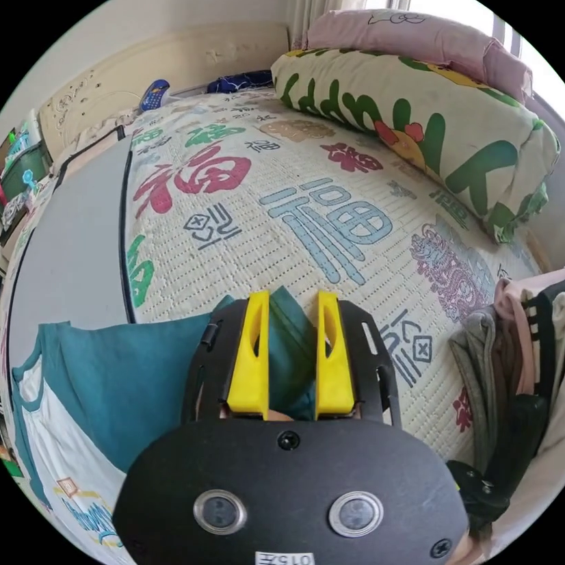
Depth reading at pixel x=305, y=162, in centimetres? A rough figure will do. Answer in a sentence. Seen from the camera, pixel x=305, y=162 lies at a depth of 35cm.
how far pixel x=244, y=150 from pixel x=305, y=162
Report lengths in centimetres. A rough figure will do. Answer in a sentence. Pixel x=305, y=162 lies at a distance from pixel x=244, y=150 of about 14cm.
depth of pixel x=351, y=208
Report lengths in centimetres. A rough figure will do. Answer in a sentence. The depth at pixel x=351, y=208 is 28cm.
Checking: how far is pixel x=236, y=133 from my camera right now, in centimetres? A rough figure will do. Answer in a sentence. Pixel x=236, y=133 lies at roughly 44cm from the camera.
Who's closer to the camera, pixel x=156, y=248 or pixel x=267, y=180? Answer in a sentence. Comparing pixel x=156, y=248 with pixel x=267, y=180, the nearer to the camera is pixel x=156, y=248.
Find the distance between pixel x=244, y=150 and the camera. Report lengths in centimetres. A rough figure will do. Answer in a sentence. The estimated depth of pixel x=244, y=150 from the camera is 37cm.
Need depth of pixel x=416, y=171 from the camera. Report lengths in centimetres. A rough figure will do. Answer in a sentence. Measured from the camera, pixel x=416, y=171 is 38cm away.
